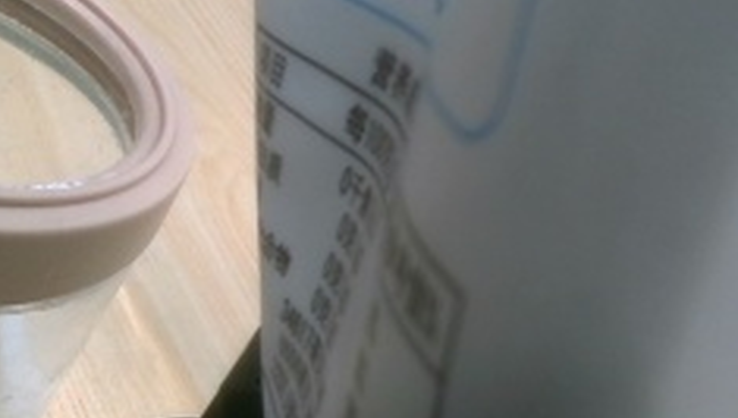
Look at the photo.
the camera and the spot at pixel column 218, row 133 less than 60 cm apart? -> yes
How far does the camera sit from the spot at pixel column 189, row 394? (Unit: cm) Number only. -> 19.6
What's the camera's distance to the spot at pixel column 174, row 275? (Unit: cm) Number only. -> 22.5
